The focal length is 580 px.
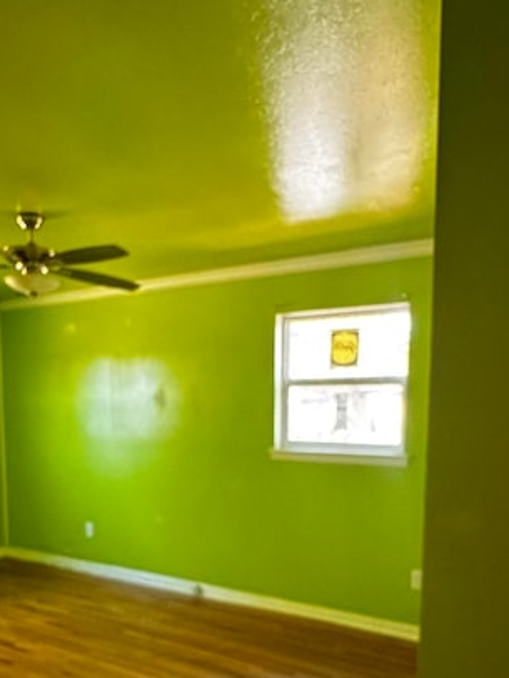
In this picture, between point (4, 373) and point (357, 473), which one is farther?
point (4, 373)

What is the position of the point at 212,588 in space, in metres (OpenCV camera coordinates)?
(-0.33, 1.99, 4.24)

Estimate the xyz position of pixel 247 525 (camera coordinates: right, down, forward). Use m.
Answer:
(-0.05, 1.43, 4.16)

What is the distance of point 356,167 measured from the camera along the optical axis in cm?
288

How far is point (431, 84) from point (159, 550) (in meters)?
3.75

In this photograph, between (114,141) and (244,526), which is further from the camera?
(244,526)

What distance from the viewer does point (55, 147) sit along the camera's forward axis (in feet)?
8.89

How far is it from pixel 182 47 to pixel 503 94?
43.4 inches

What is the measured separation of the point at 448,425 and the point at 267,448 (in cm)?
299

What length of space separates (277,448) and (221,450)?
50 centimetres

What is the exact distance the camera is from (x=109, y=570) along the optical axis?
4.83 metres

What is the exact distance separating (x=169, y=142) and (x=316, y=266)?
170 centimetres

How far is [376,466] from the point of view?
12.2ft

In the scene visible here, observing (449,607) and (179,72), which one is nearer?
(449,607)

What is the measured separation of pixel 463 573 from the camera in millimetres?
1165

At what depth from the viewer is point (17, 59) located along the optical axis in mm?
2112

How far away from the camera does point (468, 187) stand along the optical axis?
1.31 m

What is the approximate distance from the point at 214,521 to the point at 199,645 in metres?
1.14

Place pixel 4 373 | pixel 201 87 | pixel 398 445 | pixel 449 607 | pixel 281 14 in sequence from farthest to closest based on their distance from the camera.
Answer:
pixel 4 373
pixel 398 445
pixel 201 87
pixel 281 14
pixel 449 607

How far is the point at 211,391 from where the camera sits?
4451mm

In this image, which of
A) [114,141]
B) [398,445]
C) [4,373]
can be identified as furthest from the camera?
[4,373]

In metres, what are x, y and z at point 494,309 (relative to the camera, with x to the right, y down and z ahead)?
(0.49, -0.04, 1.23)

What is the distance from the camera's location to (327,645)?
3.30 metres
